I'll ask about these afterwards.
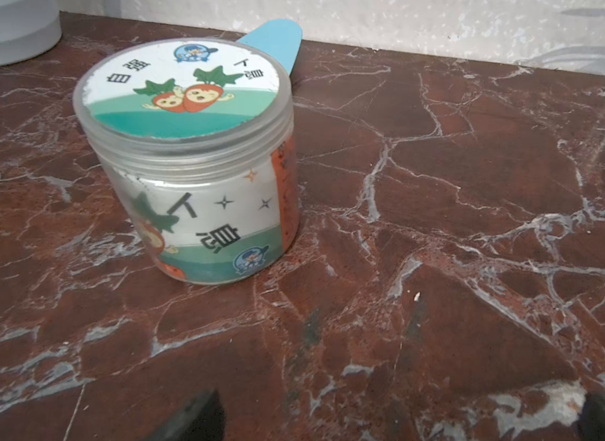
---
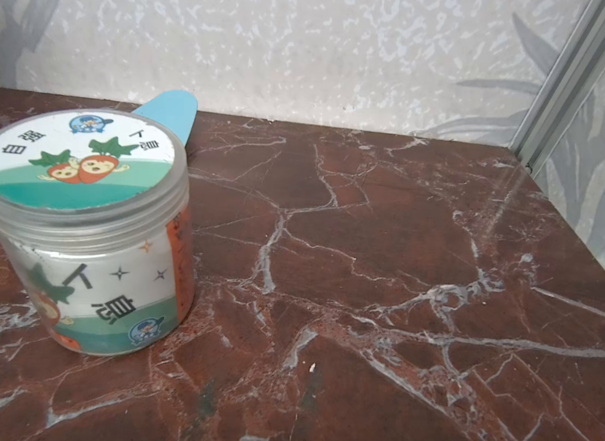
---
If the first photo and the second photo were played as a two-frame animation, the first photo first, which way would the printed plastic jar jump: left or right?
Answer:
left
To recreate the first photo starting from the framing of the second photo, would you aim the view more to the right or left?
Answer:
left
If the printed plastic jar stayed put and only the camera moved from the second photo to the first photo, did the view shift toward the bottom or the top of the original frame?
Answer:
the bottom
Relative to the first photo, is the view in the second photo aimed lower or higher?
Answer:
higher
